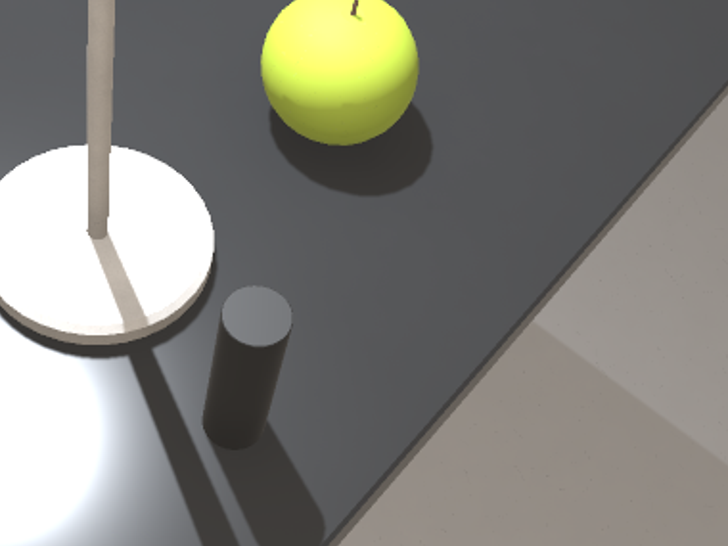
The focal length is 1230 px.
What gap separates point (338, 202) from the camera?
0.58 meters

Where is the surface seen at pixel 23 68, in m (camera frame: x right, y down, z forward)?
(-0.162, -0.098, 0.587)

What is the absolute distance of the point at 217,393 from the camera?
1.529 ft

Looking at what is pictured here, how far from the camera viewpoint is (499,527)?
1.52 meters

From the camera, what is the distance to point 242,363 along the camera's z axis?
439 mm

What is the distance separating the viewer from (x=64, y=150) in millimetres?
547

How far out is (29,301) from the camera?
0.50 metres

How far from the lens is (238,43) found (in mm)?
622

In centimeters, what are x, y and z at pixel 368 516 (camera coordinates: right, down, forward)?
(0.6, 29.7, 149.5)

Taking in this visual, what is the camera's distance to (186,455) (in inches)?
19.36

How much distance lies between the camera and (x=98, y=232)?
520 mm

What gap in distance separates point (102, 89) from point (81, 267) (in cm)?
9.7

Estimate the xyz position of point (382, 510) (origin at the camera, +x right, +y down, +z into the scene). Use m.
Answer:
(0.022, 0.291, 1.503)
